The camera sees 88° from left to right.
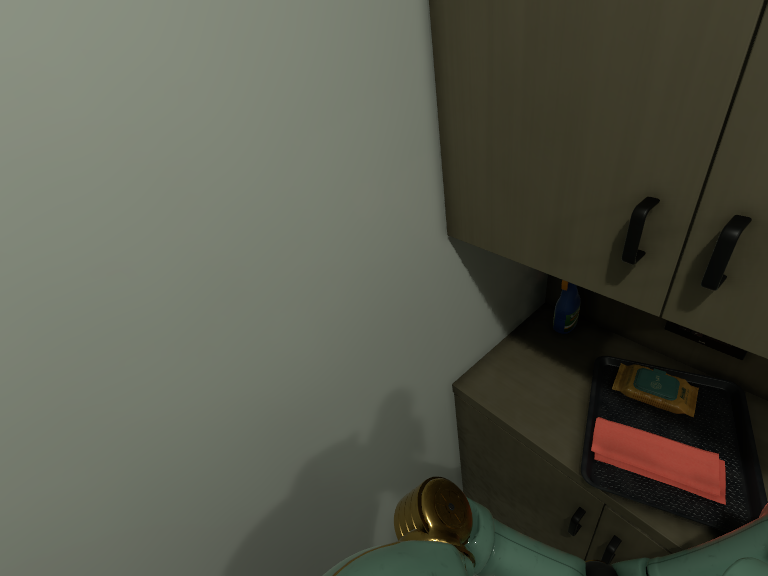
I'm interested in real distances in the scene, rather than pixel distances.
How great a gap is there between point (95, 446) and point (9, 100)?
39.0cm

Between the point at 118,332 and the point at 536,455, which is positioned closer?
the point at 118,332

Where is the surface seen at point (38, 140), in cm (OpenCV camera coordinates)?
(-30.9, -13.2, 35.8)

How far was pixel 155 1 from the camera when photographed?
373mm

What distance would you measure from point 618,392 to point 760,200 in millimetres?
656

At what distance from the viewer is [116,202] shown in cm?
41.3

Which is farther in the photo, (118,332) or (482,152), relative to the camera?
(482,152)

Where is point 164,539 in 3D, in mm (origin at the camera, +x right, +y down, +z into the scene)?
(-340, 390, 620)

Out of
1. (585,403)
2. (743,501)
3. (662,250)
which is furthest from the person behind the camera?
(585,403)

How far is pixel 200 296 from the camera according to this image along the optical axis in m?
0.509

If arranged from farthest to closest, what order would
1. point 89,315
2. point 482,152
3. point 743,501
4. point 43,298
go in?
point 743,501 → point 482,152 → point 89,315 → point 43,298

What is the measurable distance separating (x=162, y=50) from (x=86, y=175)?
0.142 meters

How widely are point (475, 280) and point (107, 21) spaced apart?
2.467 ft

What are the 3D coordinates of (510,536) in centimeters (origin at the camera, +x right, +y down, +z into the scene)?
(20.3, 39.8, 64.1)

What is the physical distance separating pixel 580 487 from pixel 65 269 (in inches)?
36.79

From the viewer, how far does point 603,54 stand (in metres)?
0.425

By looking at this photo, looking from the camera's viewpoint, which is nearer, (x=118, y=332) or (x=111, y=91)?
(x=111, y=91)

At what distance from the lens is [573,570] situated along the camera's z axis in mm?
638

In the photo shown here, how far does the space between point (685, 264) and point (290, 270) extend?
0.501 metres

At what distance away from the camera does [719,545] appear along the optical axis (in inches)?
21.97

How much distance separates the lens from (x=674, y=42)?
0.376m

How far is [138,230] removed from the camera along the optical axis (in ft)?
1.430

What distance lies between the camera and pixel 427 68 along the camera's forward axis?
1.974 ft
